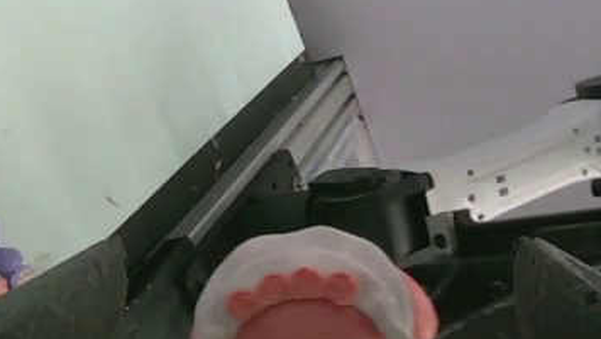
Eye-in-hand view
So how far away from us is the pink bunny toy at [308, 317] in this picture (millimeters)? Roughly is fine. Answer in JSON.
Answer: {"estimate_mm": 148}
